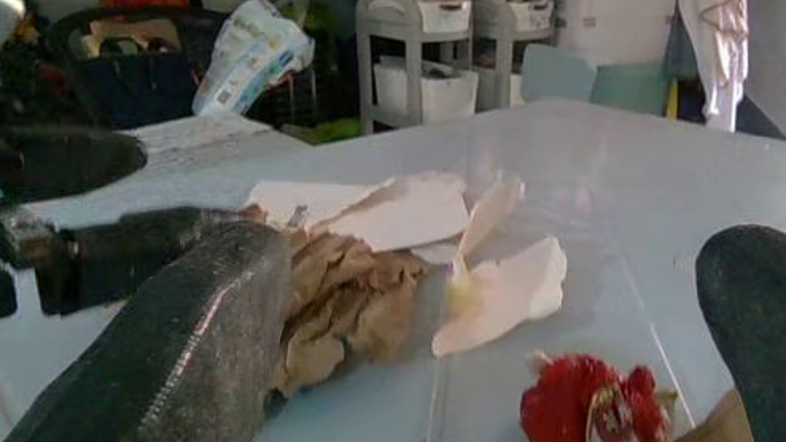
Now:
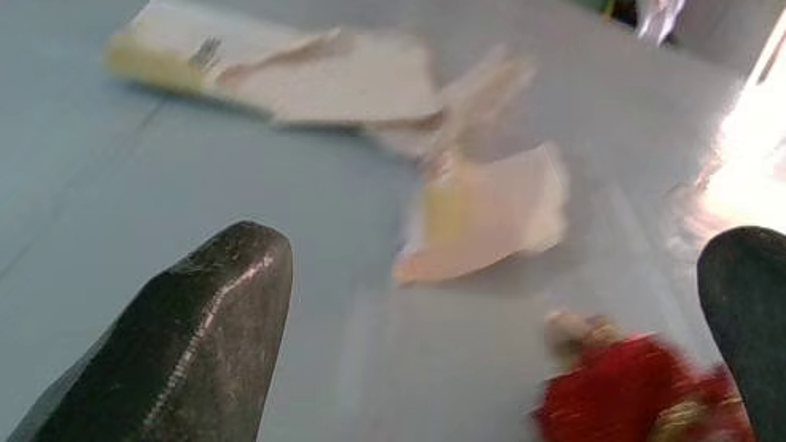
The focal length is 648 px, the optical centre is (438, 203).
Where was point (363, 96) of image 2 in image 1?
[413, 225]
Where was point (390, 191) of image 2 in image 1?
[436, 292]
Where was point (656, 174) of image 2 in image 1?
[670, 242]
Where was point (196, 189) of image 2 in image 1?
hidden
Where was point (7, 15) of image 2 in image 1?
hidden
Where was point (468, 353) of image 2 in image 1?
[490, 394]
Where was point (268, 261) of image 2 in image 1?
on the gripper
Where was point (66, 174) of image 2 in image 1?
hidden
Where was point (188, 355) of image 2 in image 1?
on the gripper
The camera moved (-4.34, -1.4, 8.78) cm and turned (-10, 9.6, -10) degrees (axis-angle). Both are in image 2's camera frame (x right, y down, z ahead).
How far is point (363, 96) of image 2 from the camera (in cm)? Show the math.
Same point in image 1: (413, 225)
Lens distortion: small
Corrected for the turn = (413, 225) rotated by (10, -9.6, 10) degrees = (308, 96)
Shift in x = 308 - 363 = -55 px
Pixels from centre = 308 - 438 = -130 px
Depth = (focal length * move right - pixels from centre * move ahead) / shift = (648 * (-4.34) - (-130) * 8.78) / (-55) = (-2812.32 - (-1141.4)) / (-55) = -1670.92 / (-55) = 30.4 cm
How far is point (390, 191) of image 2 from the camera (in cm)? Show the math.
Same point in image 1: (436, 292)
Lens distortion: small
Corrected for the turn = (436, 292) rotated by (10, -9.6, 10) degrees = (321, 168)
Shift in x = 321 - 390 = -69 px
Pixels from centre = 321 - 438 = -117 px
Depth = (focal length * move right - pixels from centre * move ahead) / shift = (648 * (-4.34) - (-117) * 8.78) / (-69) = (-2812.32 - (-1027.26)) / (-69) = -1785.06 / (-69) = 25.9 cm
